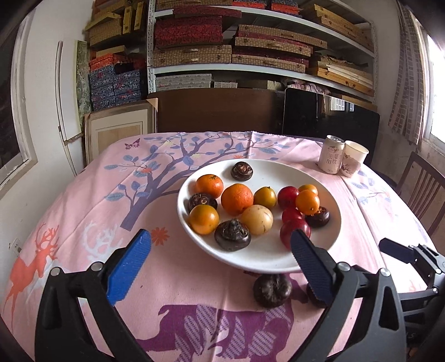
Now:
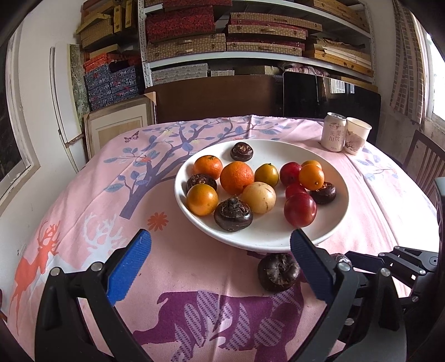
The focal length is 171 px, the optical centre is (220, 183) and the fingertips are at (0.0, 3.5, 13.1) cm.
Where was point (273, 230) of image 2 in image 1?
[268, 251]
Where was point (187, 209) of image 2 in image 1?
[189, 227]
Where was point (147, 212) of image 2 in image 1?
[148, 226]
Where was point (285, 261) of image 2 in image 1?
[278, 281]
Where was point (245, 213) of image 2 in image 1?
[244, 235]
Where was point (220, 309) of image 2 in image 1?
[217, 321]
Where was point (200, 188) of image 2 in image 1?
[202, 208]
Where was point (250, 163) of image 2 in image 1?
[249, 183]
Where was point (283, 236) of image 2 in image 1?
[278, 257]
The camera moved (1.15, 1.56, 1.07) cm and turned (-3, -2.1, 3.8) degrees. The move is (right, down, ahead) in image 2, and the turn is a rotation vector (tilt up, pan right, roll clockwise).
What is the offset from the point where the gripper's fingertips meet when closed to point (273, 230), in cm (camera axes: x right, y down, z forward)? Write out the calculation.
In image 1: (268, 251)
Lens distortion: small
Without the rotation = (268, 251) rotated by (3, 2.1, -3.8) degrees = (278, 238)
Parallax in y = 238 - 230 = 8 px, too small to triangulate
Depth by eye ≈ 19.1 cm
Right of the camera ≈ 6.3 cm
Down from the camera ≈ 5.6 cm
From the fingertips = (right, down, depth) - fingertips = (6.3, 5.6, 19.1) - (0.0, 3.5, 13.1) = (6.3, 2.1, 6.0) cm
Is that point where the fingertips would close? no
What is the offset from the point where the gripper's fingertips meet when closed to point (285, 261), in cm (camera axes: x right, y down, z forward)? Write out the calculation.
In image 1: (278, 281)
Lens distortion: too large to triangulate
Depth by eye ≈ 14.4 cm
Right of the camera ≈ 6.3 cm
Down from the camera ≈ 7.6 cm
From the fingertips = (right, down, depth) - fingertips = (6.3, 7.6, 14.4) - (0.0, 3.5, 13.1) = (6.3, 4.1, 1.3) cm
Is that point where the fingertips would close? no
